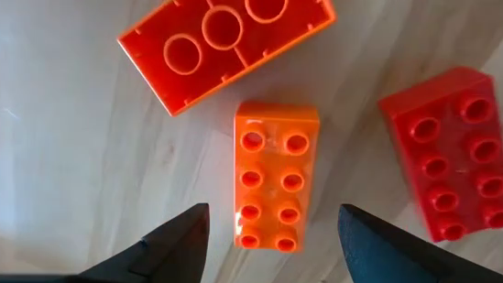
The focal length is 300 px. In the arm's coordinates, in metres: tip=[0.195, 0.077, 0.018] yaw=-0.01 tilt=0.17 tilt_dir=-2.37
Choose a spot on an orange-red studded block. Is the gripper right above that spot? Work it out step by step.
Orange-red studded block: at (275, 128)
Going straight down, the gripper lands at: (281, 198)
Gap right in the picture ≈ -0.003 m
Gap up in the picture ≈ 0.029 m
Picture right, in the arm's axes = (cos(yaw), sin(yaw)) = (cos(-0.01), sin(-0.01)) = (1.000, -0.010)
Picture up, in the arm's axes = (-sin(yaw), cos(yaw)) = (0.010, 1.000)
Move = gap right × picture right + gap up × picture up = -0.003 × (1.000, -0.010) + 0.029 × (0.010, 1.000) = (-0.003, 0.029) m
Target = tip + move = (0.195, 0.077) + (-0.003, 0.029) = (0.192, 0.106) m
Length of the move = √((-0.003)² + 0.029²) = 0.029 m
Lined up (within 0.02 m)? 0.029 ≥ 0.02, so no
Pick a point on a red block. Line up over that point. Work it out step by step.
Red block: at (442, 114)
Going straight down, the gripper lands at: (281, 198)
Gap right in the picture ≈ 0.054 m
Gap up in the picture ≈ 0.037 m
Picture right, in the arm's axes = (cos(yaw), sin(yaw)) = (cos(-0.01), sin(-0.01)) = (1.000, -0.010)
Picture up, in the arm's axes = (-sin(yaw), cos(yaw)) = (0.010, 1.000)
Move = gap right × picture right + gap up × picture up = 0.054 × (1.000, -0.010) + 0.037 × (0.010, 1.000) = (0.054, 0.036) m
Target = tip + move = (0.195, 0.077) + (0.054, 0.036) = (0.249, 0.113) m
Length of the move = √(0.054² + 0.036²) = 0.065 m
Already lined up (within 0.02 m)? 0.065 ≥ 0.02, so no
